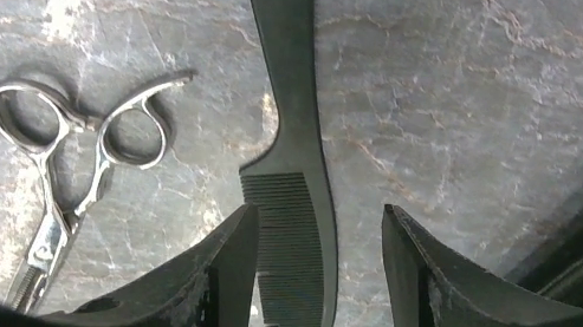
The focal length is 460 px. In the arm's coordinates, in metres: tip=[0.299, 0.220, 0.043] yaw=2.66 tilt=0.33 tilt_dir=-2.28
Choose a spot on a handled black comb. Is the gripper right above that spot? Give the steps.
Handled black comb: pixel (285, 180)
Going straight down, the gripper lands at: (315, 166)
Offset right in the picture ≈ -0.012 m
Offset up in the picture ≈ -0.006 m
Picture right, in the arm's axes = (cos(yaw), sin(yaw)) = (cos(2.66), sin(2.66)) = (-0.886, 0.463)
Picture up, in the arm's axes = (-sin(yaw), cos(yaw)) = (-0.463, -0.886)
Move = offset right * picture right + offset up * picture up = -0.012 * (-0.886, 0.463) + (-0.006) * (-0.463, -0.886) = (0.013, 0.000) m
Target = tip + move = (0.299, 0.220) + (0.013, 0.000) = (0.312, 0.220) m
Distance to move = sqrt(0.013^2 + 0.000^2) = 0.013 m
Lined up (within 0.02 m)? 0.013 < 0.02, so yes
